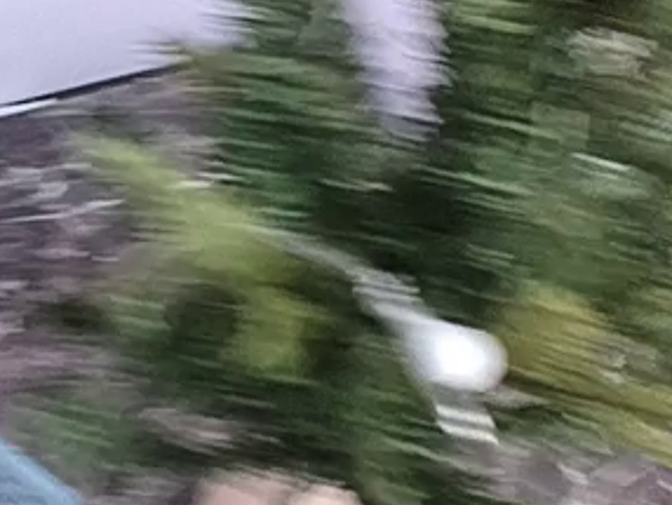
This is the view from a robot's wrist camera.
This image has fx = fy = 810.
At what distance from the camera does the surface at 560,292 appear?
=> About 19cm.
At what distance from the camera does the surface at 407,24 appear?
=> About 86cm.
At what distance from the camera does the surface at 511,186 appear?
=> About 18cm.
